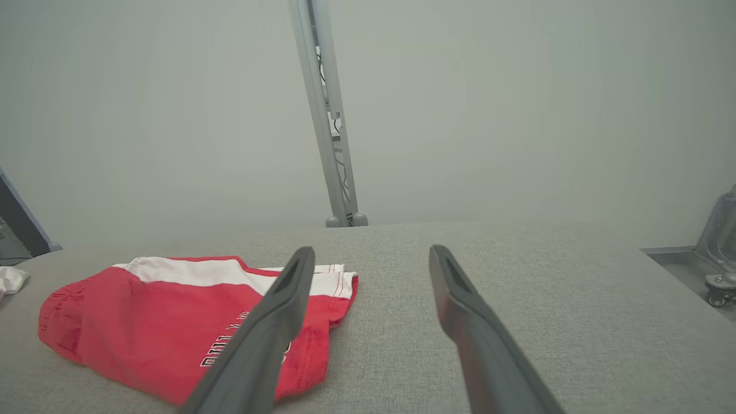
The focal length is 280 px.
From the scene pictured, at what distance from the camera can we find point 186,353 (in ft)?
0.685

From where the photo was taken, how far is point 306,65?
1.995 ft

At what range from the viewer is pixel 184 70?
0.625 metres

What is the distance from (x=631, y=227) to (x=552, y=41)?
52.2 cm

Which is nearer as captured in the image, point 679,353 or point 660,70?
point 679,353

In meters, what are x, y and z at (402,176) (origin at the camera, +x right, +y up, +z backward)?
(0.087, 0.135, -0.717)

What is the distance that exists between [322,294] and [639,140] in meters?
0.781

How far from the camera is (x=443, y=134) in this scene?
0.656 metres

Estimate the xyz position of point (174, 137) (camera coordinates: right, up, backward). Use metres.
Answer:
(-0.483, 0.231, -0.702)

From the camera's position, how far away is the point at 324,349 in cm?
20.8

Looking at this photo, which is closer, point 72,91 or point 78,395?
point 78,395

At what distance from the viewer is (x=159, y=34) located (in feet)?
1.948

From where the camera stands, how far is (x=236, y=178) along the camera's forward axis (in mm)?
745

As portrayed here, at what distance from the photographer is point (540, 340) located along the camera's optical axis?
0.733 feet

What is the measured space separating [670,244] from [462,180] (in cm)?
60.5

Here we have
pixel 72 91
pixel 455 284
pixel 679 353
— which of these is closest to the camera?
pixel 455 284

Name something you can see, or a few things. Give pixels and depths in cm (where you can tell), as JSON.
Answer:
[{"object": "caster", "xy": [716, 300]}, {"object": "shorts", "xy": [156, 317], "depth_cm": 25.3}]

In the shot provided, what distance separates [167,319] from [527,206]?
76.7 cm
